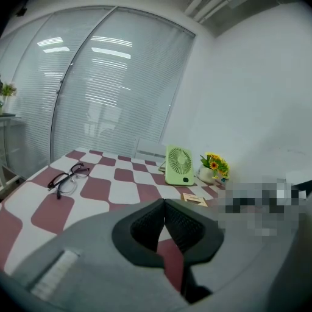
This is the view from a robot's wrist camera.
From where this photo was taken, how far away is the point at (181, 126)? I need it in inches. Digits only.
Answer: 34.7
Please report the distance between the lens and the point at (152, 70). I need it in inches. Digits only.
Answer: 26.5
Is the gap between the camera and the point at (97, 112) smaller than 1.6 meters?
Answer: yes
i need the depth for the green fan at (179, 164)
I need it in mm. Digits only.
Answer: 349
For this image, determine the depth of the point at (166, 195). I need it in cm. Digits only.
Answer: 25.5
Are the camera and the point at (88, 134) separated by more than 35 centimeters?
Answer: yes
